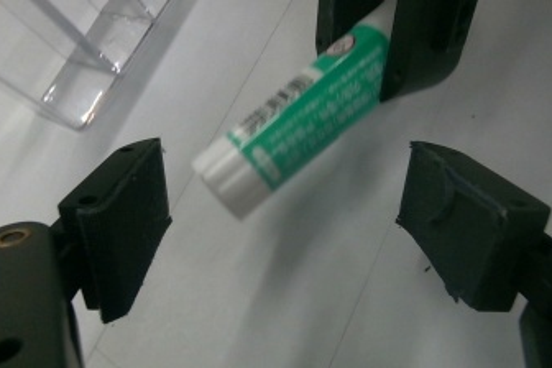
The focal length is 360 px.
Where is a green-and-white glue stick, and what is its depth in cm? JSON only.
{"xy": [271, 143], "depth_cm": 10.6}
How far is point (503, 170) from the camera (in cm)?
12.4
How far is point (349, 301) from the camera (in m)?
0.126
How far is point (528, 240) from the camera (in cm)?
7.3
